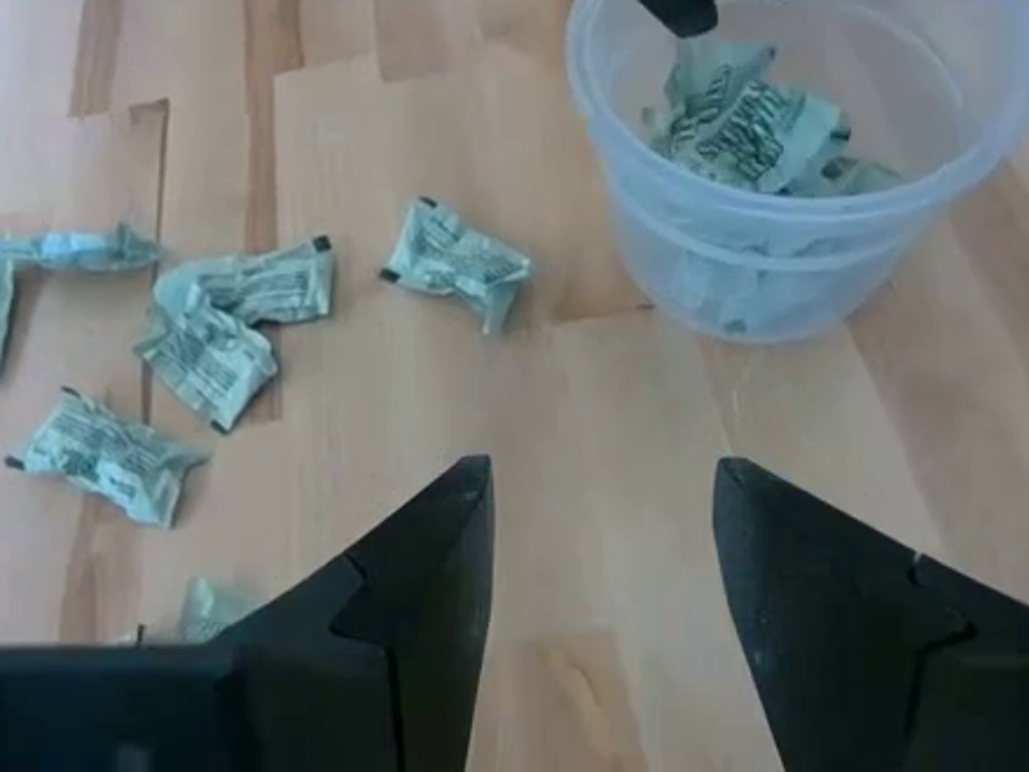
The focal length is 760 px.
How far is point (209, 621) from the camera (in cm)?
20.3
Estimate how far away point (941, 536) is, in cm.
20.0
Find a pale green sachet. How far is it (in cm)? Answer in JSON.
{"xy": [97, 447], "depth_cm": 22.6}
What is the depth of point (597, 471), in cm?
21.8
